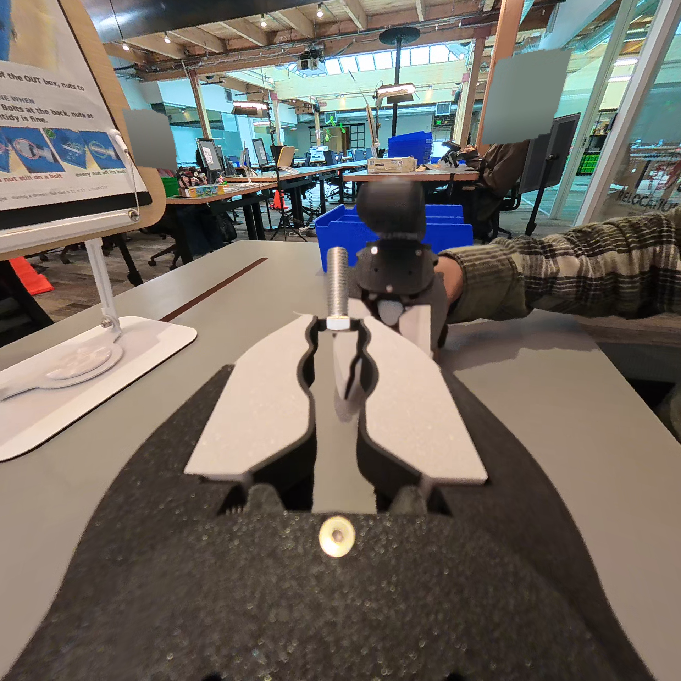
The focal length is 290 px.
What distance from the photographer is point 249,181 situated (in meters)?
2.96

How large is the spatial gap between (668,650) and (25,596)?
1.107ft

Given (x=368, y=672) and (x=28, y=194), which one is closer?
(x=368, y=672)

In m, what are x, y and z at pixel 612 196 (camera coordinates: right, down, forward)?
(3.032, -1.608, 3.186)

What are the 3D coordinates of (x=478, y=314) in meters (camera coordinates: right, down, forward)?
(0.155, -0.030, 0.322)

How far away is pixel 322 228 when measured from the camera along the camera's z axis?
532 millimetres

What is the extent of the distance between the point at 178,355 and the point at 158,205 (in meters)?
0.20

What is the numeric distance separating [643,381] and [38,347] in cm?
80.3

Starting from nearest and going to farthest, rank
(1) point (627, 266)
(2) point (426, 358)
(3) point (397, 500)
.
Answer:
(3) point (397, 500) → (2) point (426, 358) → (1) point (627, 266)

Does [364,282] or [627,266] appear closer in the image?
[364,282]

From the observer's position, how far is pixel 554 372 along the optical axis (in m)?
0.31

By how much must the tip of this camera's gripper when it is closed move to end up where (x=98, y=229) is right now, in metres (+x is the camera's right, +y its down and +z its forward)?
(-0.247, -0.104, 0.149)

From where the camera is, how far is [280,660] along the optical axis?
37mm

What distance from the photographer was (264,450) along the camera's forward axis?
0.07m

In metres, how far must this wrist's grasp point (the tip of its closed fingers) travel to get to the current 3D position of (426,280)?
0.14

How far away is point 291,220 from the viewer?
3913 mm

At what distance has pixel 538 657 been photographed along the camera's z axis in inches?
1.50

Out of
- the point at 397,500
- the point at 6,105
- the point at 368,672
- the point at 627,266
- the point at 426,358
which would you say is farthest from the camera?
the point at 627,266

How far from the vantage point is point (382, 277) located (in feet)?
0.85

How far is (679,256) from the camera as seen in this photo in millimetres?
280

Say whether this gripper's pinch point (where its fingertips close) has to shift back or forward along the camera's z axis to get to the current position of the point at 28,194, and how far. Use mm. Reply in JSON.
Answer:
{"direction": "forward", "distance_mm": 109}

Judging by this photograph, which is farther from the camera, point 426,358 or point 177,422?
point 426,358

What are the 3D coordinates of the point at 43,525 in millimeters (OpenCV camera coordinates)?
(-203, 126, 195)

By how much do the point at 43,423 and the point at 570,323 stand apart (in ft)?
2.02

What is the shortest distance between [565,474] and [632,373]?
0.909ft

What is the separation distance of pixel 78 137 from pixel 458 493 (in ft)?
1.43

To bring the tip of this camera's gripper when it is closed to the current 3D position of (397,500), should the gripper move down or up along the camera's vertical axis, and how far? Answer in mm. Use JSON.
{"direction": "down", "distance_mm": 43}
